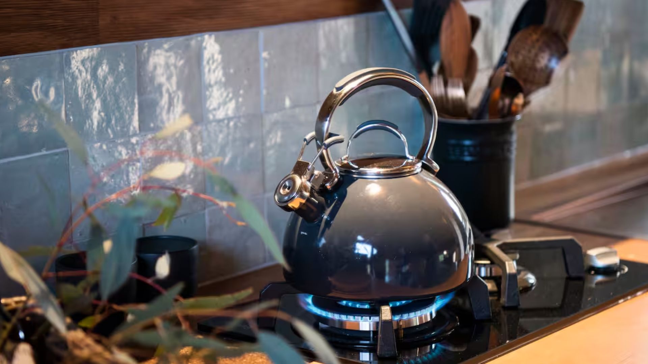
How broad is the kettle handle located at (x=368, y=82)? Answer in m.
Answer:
0.13
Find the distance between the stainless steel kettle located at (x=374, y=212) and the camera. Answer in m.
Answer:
1.30
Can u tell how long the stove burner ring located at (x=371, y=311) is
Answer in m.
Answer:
0.17
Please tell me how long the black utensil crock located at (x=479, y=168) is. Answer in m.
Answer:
0.16
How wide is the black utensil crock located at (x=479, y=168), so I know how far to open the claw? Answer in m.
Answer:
0.11
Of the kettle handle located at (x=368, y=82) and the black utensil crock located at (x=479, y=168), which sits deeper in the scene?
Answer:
black utensil crock
